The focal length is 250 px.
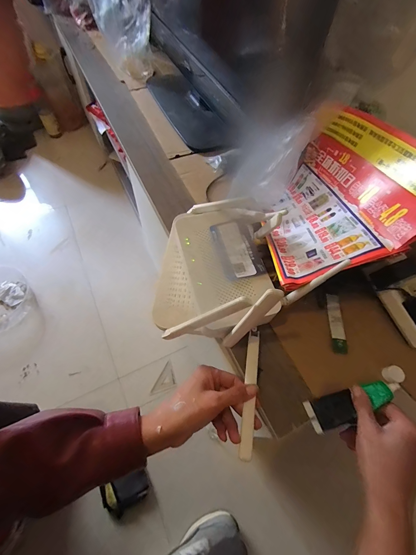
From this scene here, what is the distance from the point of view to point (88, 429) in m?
0.276

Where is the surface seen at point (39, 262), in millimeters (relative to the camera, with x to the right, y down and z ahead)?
(-643, -55, 959)

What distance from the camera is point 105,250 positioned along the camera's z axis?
997 millimetres

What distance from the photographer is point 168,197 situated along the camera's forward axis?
1.788 feet

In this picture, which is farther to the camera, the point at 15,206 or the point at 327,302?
the point at 15,206

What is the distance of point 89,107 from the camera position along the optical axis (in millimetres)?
1041

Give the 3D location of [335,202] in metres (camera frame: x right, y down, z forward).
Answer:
(0.198, -0.117, 0.392)

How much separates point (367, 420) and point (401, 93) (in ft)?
1.676

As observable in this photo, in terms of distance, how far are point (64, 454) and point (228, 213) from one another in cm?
37.7

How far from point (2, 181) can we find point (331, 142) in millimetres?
1435

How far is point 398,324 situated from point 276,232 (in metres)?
0.237

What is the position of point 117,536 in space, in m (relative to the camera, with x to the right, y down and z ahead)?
(-0.222, 0.637, 0.618)

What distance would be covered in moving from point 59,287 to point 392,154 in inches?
39.73

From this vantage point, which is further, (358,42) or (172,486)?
(172,486)

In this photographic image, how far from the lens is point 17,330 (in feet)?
2.758

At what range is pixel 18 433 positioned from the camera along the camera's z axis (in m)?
0.249

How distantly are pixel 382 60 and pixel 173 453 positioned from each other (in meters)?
0.975

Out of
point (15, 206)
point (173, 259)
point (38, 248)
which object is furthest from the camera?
point (15, 206)

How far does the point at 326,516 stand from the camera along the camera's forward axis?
0.653 m

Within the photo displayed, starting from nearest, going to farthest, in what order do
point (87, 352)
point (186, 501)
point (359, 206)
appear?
point (359, 206) → point (186, 501) → point (87, 352)

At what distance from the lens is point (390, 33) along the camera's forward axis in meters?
0.370

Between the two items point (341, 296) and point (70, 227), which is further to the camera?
point (70, 227)

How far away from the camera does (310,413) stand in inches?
13.54
